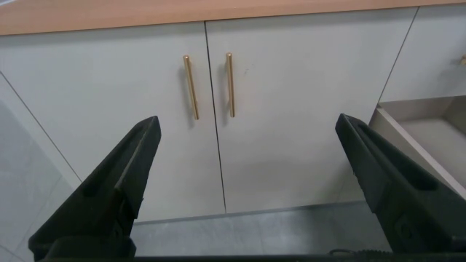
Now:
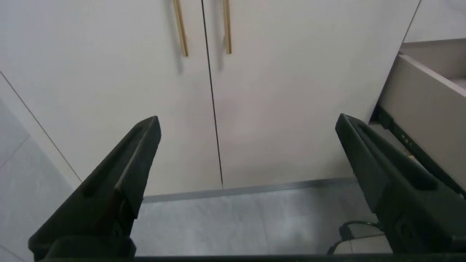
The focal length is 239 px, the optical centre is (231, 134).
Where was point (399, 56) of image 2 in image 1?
[376, 109]
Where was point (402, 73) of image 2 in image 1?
[380, 124]
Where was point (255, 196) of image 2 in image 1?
[255, 216]
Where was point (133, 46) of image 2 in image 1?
[152, 109]
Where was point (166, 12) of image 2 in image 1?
[181, 85]
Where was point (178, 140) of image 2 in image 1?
[187, 176]
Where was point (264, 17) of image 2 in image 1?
[262, 87]
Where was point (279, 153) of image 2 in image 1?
[275, 185]
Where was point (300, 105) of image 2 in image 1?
[293, 148]
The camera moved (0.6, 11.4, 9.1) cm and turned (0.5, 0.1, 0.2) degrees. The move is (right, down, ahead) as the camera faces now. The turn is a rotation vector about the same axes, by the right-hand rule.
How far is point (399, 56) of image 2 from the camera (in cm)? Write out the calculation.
Same point in image 1: (376, 109)
Lens distortion: small
Without the rotation = (376, 109) rotated by (-0.5, -0.1, -0.2) degrees = (375, 111)
Shift in y = 111 - 56 = 55 px
Pixels from centre = 111 - 134 = -23 px
Depth = (focal length * move down - pixels from centre * move ahead) / shift = (239 * 11.4 - (-23) * 9.1) / 55 = (2724.6 - (-209.3)) / 55 = 2933.9 / 55 = 53.3 cm
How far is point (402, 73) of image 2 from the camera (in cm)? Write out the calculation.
Same point in image 1: (380, 124)
Lens distortion: small
Without the rotation = (380, 124) rotated by (-0.5, -0.1, -0.2) degrees = (379, 126)
Shift in y = 126 - 73 = 53 px
Pixels from centre = 126 - 134 = -8 px
Depth = (focal length * move down - pixels from centre * move ahead) / shift = (239 * 11.4 - (-8) * 9.1) / 53 = (2724.6 - (-72.8)) / 53 = 2797.4 / 53 = 52.8 cm
